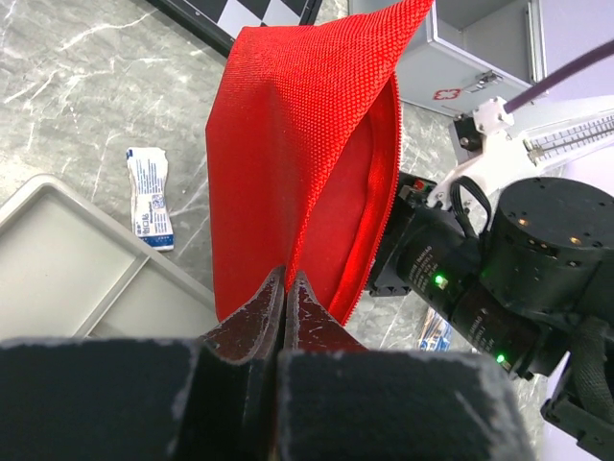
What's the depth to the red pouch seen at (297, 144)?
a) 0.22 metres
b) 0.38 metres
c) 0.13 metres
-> c
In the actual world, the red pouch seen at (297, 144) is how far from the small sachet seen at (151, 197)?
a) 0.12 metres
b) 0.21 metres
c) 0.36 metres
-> b
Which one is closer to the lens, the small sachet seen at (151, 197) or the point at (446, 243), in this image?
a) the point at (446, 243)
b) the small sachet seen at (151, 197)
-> a
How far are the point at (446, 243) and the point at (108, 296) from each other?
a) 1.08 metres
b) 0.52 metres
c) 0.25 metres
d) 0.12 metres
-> c
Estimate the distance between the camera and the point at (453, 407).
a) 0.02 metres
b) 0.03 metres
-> b
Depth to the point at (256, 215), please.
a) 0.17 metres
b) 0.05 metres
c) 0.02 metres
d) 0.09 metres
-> a
